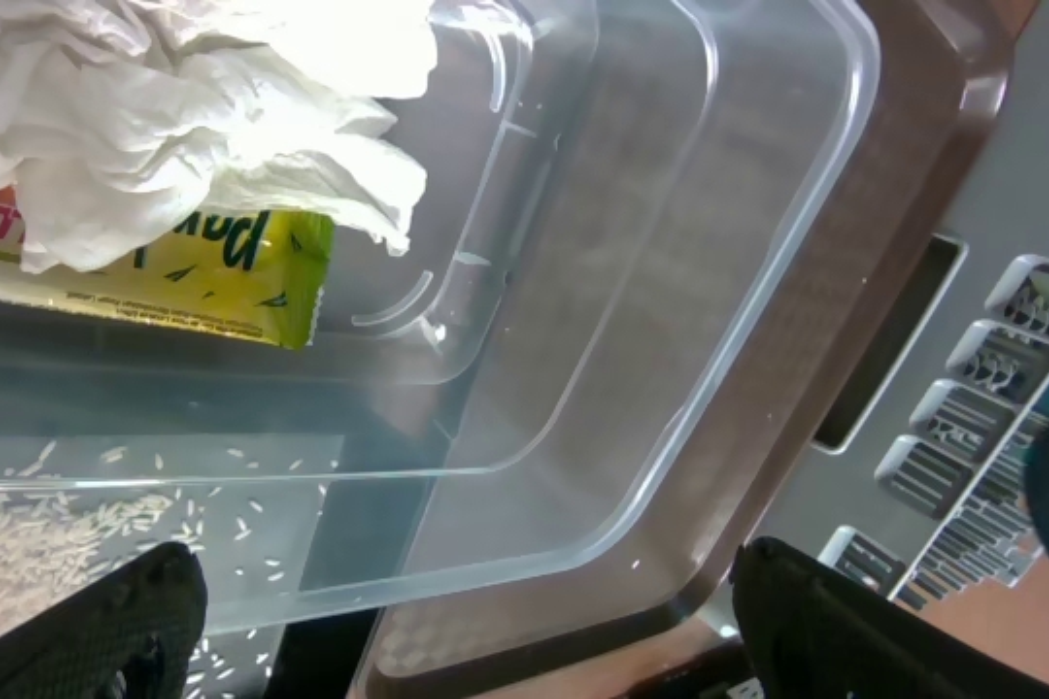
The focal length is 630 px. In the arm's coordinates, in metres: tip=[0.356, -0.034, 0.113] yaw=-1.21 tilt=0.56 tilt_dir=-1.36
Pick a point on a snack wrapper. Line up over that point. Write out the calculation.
Snack wrapper: at (228, 278)
Going straight down, the gripper lands at: (282, 333)
Gap right in the picture ~ -0.010 m
Gap up in the picture ~ 0.014 m
Picture right, in the arm's axes = (cos(yaw), sin(yaw)) = (cos(-1.21), sin(-1.21)) = (0.353, -0.936)
Picture up, in the arm's axes = (-sin(yaw), cos(yaw)) = (0.936, 0.353)
Move = gap right * picture right + gap up * picture up = -0.010 * (0.353, -0.936) + 0.014 * (0.936, 0.353) = (0.010, 0.014) m
New position = tip + move = (0.356, -0.034) + (0.010, 0.014) = (0.366, -0.020) m
Length of the move = sqrt(0.010**2 + 0.014**2) = 0.017 m
Lined up before moving (within 0.02 m)? 0.017 < 0.02, so yes
